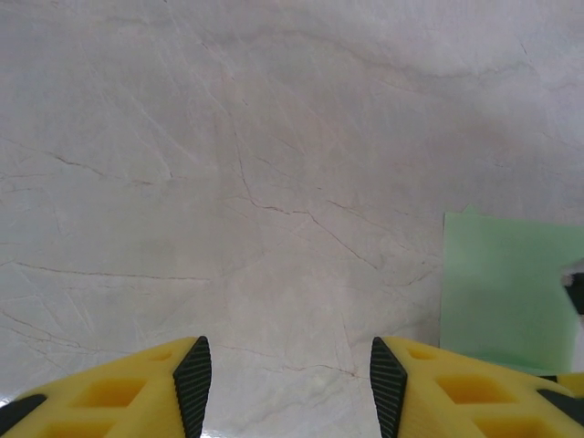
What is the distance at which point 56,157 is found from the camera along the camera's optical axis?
0.575 feet

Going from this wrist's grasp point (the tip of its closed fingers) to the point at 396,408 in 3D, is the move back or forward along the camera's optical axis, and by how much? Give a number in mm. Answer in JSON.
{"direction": "back", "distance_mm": 17}

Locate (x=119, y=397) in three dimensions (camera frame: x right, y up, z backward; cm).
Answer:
(-3.4, -3.6, -7.2)

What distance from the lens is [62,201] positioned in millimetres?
174

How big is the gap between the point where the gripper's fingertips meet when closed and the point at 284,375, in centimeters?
12.4

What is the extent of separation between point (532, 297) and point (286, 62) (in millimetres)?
259

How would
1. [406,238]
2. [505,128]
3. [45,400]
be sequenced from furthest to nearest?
[505,128], [406,238], [45,400]

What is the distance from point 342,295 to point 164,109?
151 mm

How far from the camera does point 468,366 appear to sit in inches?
2.82

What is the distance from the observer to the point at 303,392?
207mm

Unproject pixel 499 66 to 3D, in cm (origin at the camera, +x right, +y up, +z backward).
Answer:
(17.8, 12.9, -29.6)

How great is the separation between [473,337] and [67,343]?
10.07 inches

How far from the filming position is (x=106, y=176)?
183mm

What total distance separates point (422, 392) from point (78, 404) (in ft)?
0.198

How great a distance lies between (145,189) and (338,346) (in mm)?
145

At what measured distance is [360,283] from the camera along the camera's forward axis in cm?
22.9

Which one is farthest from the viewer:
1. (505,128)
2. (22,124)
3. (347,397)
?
(505,128)

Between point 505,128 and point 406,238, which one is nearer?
point 406,238

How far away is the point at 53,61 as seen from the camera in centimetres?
17.9

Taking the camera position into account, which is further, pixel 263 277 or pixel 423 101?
pixel 423 101

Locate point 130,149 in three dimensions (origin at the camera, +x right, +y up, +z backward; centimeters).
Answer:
(-8.2, 3.7, -18.8)

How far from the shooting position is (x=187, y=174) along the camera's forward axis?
197 millimetres

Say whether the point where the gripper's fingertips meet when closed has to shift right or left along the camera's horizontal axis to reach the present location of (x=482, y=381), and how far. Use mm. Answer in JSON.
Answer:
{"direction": "right", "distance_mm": 37}

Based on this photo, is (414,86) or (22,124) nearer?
(22,124)

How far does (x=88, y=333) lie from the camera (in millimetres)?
172

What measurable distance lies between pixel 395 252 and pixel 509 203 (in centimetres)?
11.9

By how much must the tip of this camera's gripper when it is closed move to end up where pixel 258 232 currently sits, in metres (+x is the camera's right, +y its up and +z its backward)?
(-0.017, 0.028, -0.115)
